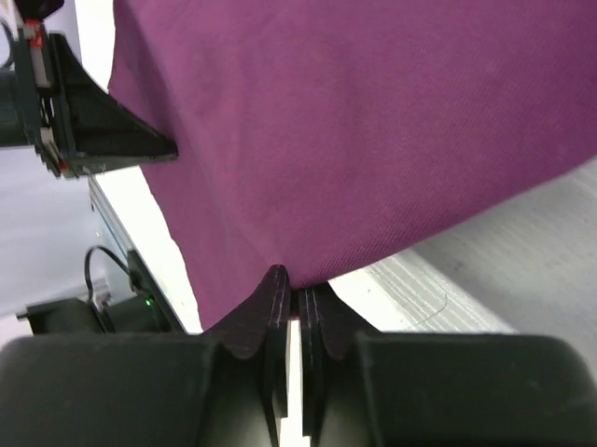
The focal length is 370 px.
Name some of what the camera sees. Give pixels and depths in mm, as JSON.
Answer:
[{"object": "cloth", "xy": [354, 122], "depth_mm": 136}]

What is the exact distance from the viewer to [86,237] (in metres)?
0.721

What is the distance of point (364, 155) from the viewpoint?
5.18 inches

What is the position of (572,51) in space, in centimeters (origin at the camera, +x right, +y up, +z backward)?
(7.3, 4.5, -9.6)

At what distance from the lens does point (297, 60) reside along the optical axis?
149 millimetres

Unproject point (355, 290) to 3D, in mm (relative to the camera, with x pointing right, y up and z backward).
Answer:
(31, -35, -190)

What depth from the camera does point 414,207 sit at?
4.73 inches

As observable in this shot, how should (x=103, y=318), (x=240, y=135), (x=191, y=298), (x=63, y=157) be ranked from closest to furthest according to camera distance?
(x=240, y=135) < (x=63, y=157) < (x=191, y=298) < (x=103, y=318)

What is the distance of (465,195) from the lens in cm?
11.6

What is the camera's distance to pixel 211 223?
0.979 ft

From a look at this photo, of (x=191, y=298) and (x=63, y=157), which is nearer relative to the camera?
(x=63, y=157)

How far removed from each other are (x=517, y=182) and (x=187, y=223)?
0.284 meters

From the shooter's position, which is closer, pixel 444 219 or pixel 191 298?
pixel 444 219

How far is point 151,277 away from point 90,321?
93 mm

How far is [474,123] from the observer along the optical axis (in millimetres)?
112

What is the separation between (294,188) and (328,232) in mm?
25

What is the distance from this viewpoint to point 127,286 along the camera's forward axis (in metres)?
0.610

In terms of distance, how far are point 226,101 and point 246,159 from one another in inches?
1.33
